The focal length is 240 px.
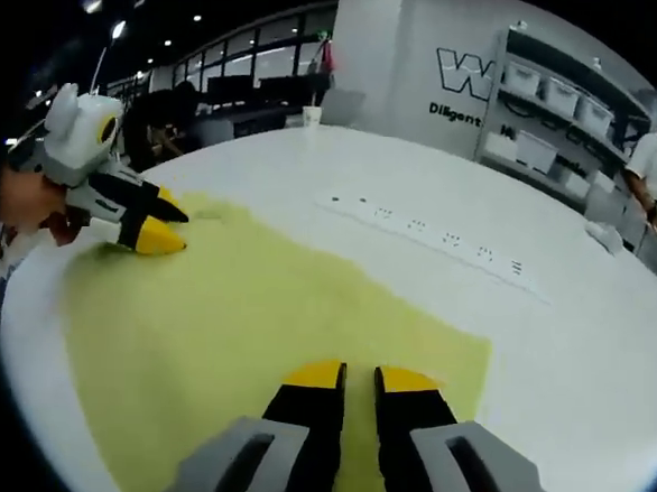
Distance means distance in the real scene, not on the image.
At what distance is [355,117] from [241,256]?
2.035m

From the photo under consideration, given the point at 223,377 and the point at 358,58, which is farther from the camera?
the point at 358,58

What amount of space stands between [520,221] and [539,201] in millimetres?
284

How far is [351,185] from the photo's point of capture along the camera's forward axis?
1.089ft

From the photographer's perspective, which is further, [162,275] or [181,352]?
[162,275]

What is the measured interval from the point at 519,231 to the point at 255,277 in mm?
357

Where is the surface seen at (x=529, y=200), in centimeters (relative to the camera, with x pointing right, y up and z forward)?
(48.7, 12.1, 41.9)

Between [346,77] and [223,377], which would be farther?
[346,77]

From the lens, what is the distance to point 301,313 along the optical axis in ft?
0.459

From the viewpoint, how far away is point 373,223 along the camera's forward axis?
248 millimetres

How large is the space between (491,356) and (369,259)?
12.5 centimetres

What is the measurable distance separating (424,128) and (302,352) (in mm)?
2477

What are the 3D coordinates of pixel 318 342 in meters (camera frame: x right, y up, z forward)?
(-0.006, -0.053, 0.123)

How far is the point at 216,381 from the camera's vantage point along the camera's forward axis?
0.098 metres

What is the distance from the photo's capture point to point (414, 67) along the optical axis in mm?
1756

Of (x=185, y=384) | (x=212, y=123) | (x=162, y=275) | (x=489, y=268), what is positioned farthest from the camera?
(x=212, y=123)

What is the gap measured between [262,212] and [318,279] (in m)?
0.122

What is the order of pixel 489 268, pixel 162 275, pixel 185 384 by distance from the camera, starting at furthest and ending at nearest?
pixel 489 268 > pixel 162 275 > pixel 185 384

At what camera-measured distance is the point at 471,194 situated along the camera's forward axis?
0.366m

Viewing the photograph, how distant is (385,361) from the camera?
0.116 m

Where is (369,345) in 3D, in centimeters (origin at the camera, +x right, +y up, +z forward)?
(2.2, -5.6, 12.4)

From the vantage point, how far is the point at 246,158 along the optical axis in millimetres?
439

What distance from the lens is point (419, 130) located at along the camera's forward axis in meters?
2.066
